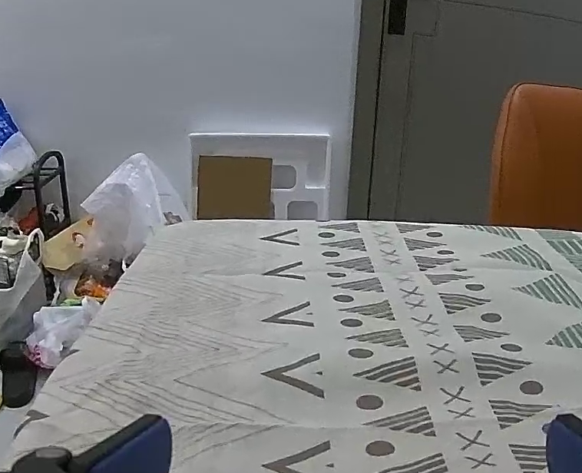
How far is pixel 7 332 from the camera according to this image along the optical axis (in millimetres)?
1621

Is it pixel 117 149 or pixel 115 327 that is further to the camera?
pixel 117 149

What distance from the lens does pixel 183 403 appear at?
1.217ft

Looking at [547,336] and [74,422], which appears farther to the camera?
[547,336]

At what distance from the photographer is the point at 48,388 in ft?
1.253

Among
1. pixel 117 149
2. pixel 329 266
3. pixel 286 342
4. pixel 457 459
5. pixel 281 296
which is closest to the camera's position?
pixel 457 459

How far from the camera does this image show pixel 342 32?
170.7 cm

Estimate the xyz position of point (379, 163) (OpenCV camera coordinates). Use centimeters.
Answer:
(28.8, -24.3, 185.9)

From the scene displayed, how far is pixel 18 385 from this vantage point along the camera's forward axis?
148.4 cm

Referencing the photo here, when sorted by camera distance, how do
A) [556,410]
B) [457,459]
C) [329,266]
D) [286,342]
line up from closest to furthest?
[457,459] < [556,410] < [286,342] < [329,266]

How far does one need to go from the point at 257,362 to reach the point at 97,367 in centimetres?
12.3

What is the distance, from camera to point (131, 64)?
176.0 centimetres

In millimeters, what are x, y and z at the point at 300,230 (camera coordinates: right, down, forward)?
(11, -7, 652)

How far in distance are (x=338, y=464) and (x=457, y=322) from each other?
19.3cm

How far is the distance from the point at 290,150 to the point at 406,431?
1542mm

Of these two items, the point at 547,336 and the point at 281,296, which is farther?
the point at 281,296

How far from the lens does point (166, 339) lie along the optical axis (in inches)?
17.42

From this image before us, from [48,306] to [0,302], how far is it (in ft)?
0.528

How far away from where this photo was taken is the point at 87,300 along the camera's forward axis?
1.685 meters

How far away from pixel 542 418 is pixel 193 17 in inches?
64.97

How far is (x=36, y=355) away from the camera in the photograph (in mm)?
1562

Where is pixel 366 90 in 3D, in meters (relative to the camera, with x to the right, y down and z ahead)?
(0.233, -0.468, 1.773)

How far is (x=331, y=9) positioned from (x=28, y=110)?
1076mm
